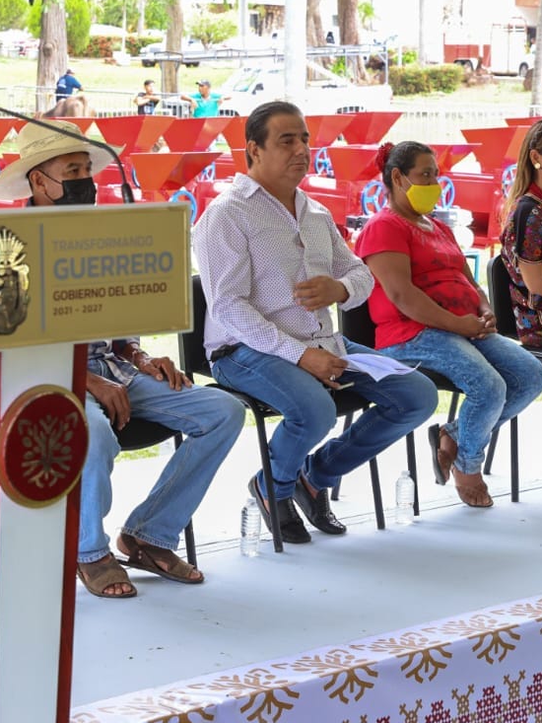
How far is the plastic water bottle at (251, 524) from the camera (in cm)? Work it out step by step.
Edges: (252, 498), (250, 557)
True size ≈ 14.1 cm
Apparent size = √((252 − 250)² + (557 − 498)²) = 59 px
Focal length ≈ 1650 px
Distance = focal length × true size / apparent size = 1650 × 14.1 / 59 = 394.3 cm
